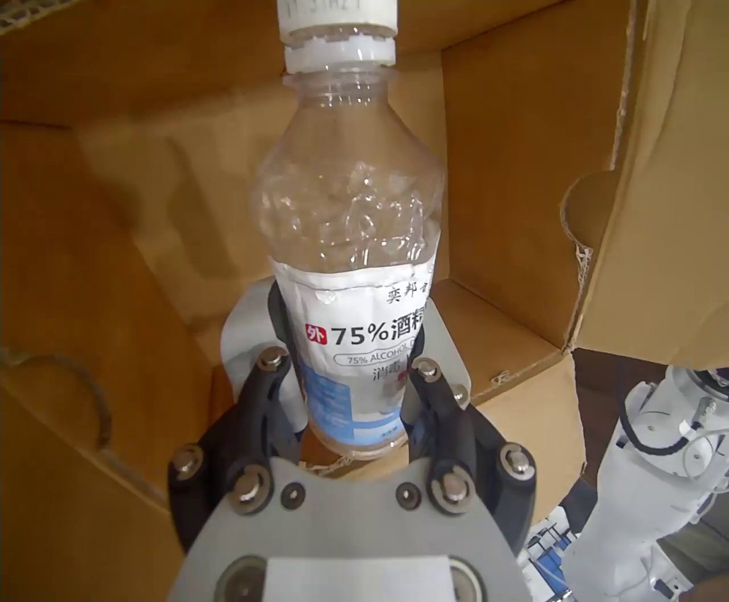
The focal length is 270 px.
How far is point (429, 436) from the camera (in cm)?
7.9
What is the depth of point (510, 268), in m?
0.242
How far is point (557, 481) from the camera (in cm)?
22.0
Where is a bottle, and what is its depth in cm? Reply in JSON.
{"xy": [348, 193], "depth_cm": 7.1}
